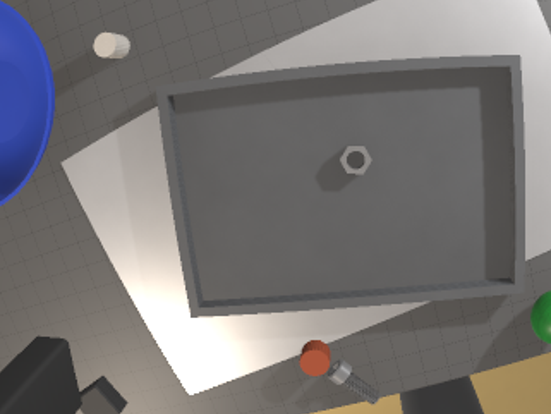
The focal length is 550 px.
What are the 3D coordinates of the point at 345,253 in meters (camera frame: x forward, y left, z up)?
(0.396, -0.051, -0.034)

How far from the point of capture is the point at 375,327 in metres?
0.409

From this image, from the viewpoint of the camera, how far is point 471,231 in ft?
1.246

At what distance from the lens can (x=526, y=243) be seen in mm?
379

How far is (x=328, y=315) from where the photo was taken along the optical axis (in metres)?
0.411

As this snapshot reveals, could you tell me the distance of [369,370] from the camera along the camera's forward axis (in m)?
0.418

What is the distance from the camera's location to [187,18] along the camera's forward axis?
1.239 feet

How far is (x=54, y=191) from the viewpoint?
0.420 m

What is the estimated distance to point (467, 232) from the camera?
0.380m
